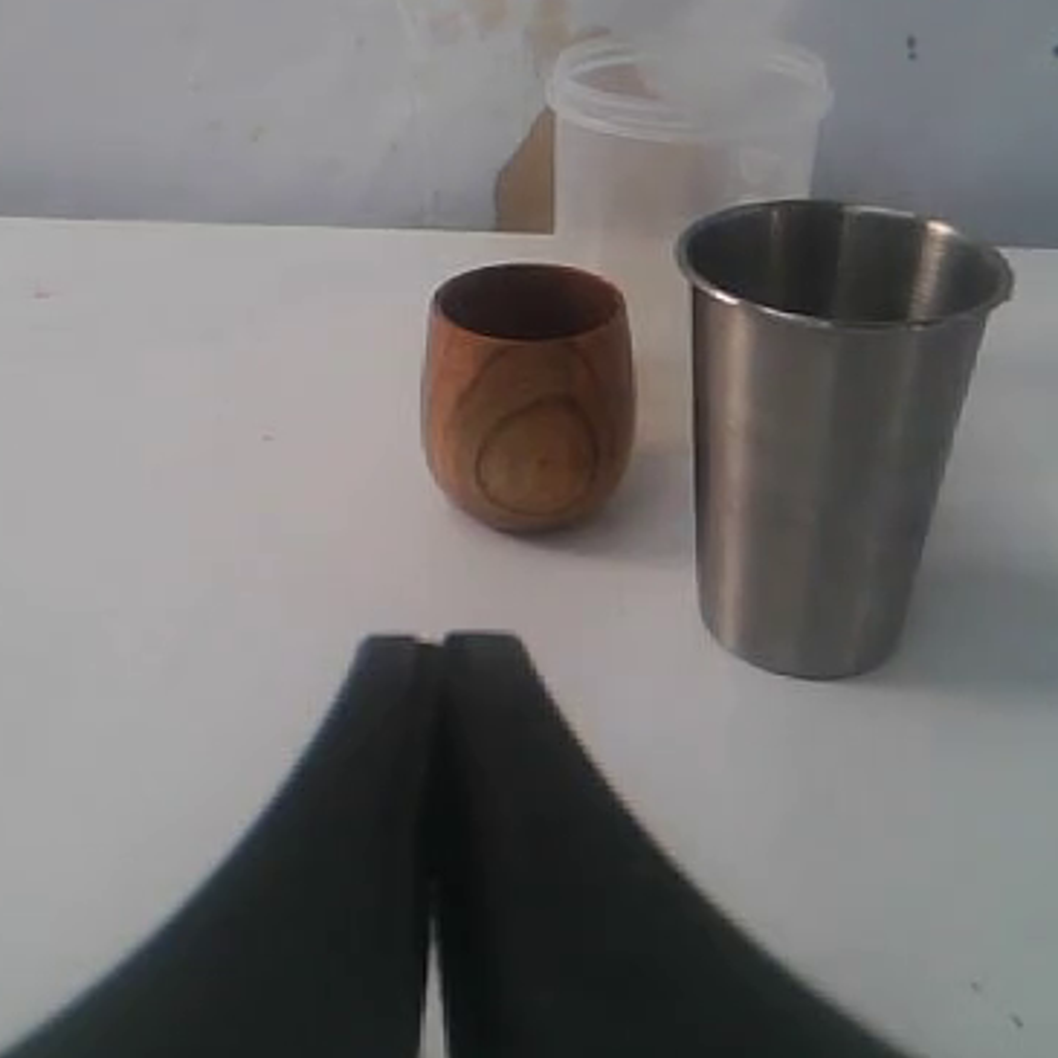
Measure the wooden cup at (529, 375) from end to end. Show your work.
Actual size ≈ 9.4 cm
Edge pixels: (529, 265), (529, 531)
Size in pixels = 531 - 265 = 266 px
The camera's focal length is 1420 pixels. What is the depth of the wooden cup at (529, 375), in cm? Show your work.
Distance from the camera = focal length * actual size / size in pixels = 1420 * 9.4 / 266 = 50.2 cm
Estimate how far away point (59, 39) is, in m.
0.77
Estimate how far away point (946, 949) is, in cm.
33.7
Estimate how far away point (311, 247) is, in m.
0.75
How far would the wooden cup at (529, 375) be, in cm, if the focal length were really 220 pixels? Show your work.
Distance from the camera = focal length * actual size / size in pixels = 220 * 9.4 / 266 = 7.8 cm
